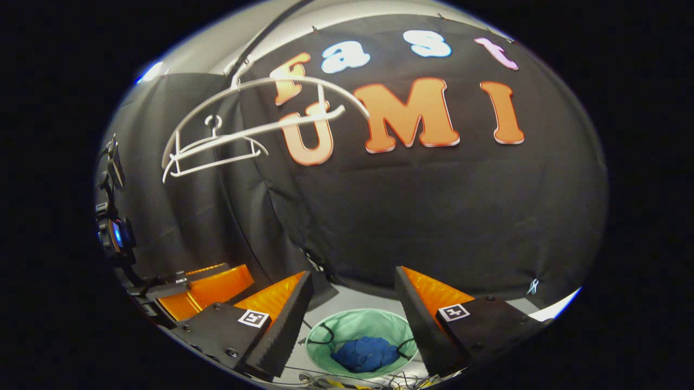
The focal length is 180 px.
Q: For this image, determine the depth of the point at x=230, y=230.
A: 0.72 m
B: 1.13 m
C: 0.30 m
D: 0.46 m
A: A
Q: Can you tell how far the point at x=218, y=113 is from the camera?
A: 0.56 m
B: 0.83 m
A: A
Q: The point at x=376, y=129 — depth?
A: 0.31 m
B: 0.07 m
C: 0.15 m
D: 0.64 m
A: D
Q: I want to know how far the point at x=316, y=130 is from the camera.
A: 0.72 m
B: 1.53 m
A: A
